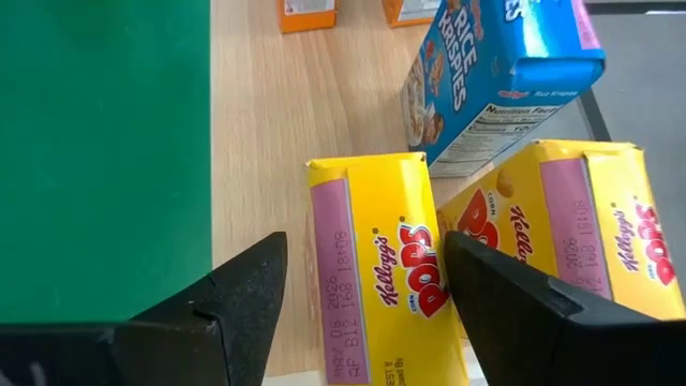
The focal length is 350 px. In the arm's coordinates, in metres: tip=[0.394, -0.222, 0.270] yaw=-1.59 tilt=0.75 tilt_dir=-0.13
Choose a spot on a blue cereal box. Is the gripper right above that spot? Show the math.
Blue cereal box: pixel (510, 58)
Where the gripper would land: (377, 252)
Gap right in the image ≈ 0.052 m
Gap up in the image ≈ 0.072 m
Image right, in the arm's axes = (cos(yaw), sin(yaw)) = (cos(-1.59), sin(-1.59)) = (-0.019, -1.000)
Image up, in the arm's axes = (-sin(yaw), cos(yaw)) = (1.000, -0.019)
Move = gap right × image right + gap up × image up = 0.052 × (-0.019, -1.000) + 0.072 × (1.000, -0.019) = (0.071, -0.053) m
Target = tip + move = (0.394, -0.222) + (0.071, -0.053) = (0.465, -0.275) m
Length of the move = √(0.071² + (-0.053)²) = 0.089 m
Lined up (within 0.02 m)? 0.089 ≥ 0.02, so no
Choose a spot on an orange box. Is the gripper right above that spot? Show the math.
Orange box: pixel (308, 16)
Where the gripper would land: (377, 252)
Gap right in the image ≈ -0.028 m
Gap up in the image ≈ 0.191 m
Image right, in the arm's axes = (cos(yaw), sin(yaw)) = (cos(-1.59), sin(-1.59)) = (-0.019, -1.000)
Image up, in the arm's axes = (-sin(yaw), cos(yaw)) = (1.000, -0.019)
Move = gap right × image right + gap up × image up = -0.028 × (-0.019, -1.000) + 0.191 × (1.000, -0.019) = (0.192, 0.024) m
Target = tip + move = (0.394, -0.222) + (0.192, 0.024) = (0.586, -0.198) m
Length of the move = √(0.192² + 0.024²) = 0.193 m
Lined up (within 0.02 m)? 0.193 ≥ 0.02, so no
